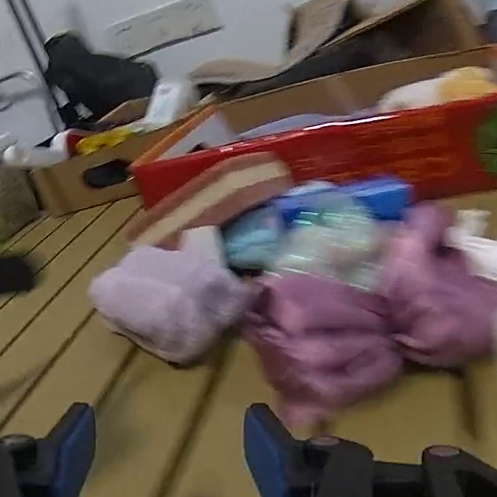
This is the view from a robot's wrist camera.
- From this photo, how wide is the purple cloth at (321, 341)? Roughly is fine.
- 0.05 metres
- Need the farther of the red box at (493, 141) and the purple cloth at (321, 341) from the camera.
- the red box
